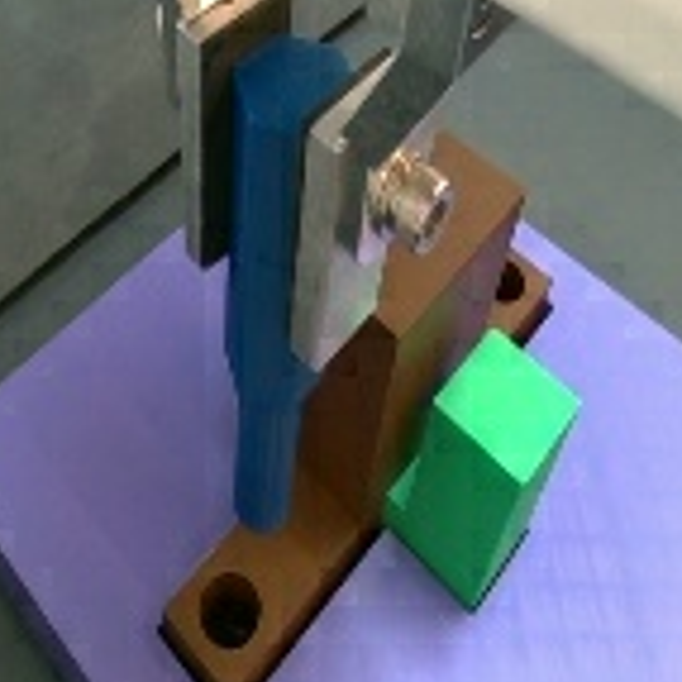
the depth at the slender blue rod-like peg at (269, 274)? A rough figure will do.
The camera is 139 mm from the slender blue rod-like peg at (269, 274).
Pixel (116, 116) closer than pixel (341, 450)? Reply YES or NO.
NO
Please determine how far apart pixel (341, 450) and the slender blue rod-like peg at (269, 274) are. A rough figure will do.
Roughly 100 mm in a straight line.
